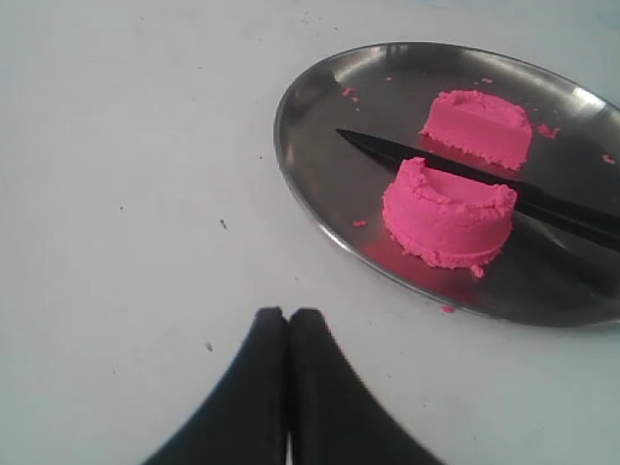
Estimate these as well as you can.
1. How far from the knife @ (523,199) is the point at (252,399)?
30 cm
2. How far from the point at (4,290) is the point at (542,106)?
38 cm
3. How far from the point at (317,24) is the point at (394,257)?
26 cm
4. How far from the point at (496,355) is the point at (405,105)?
21 cm
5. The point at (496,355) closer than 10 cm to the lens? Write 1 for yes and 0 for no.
0
